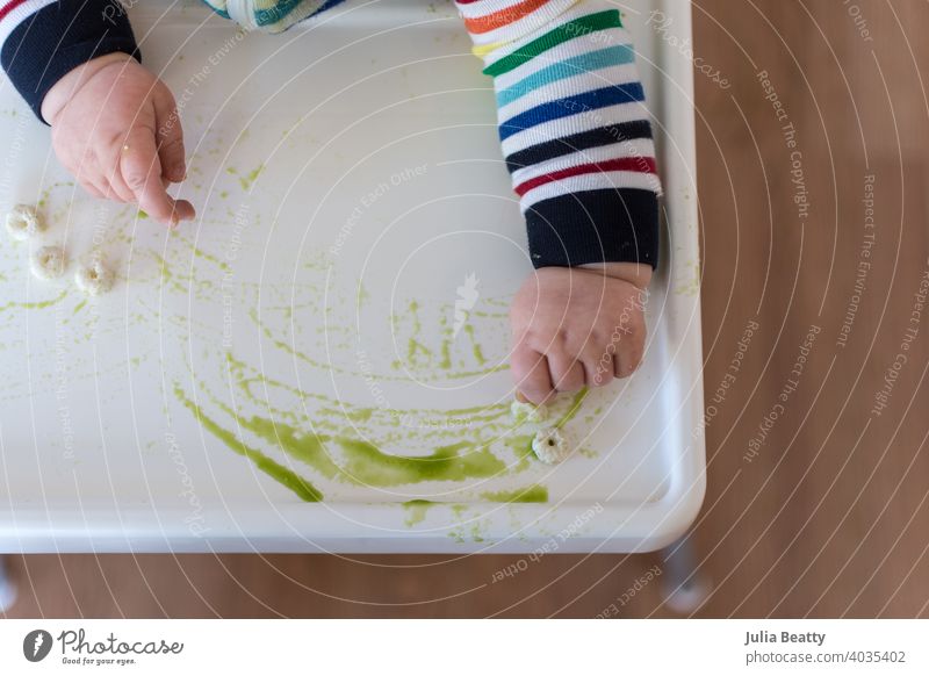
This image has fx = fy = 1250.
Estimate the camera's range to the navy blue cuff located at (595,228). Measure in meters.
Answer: about 0.557 meters
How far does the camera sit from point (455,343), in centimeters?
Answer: about 56.4 centimeters
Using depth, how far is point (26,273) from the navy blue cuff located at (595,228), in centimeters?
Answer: about 25.7 centimeters
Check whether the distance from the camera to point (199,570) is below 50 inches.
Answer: yes
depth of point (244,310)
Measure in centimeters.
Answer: about 56.6 centimeters
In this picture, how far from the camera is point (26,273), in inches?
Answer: about 22.3 inches
